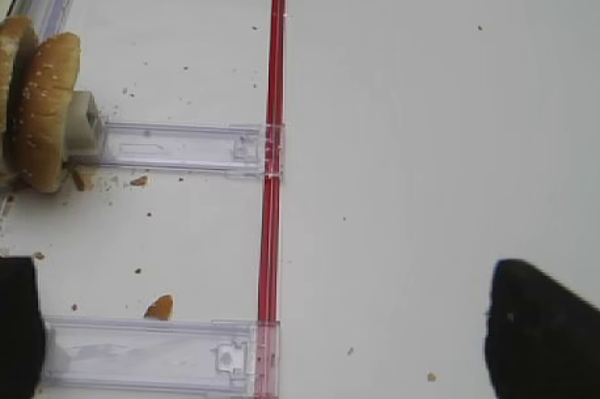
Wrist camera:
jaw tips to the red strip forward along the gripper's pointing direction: 22 centimeters.
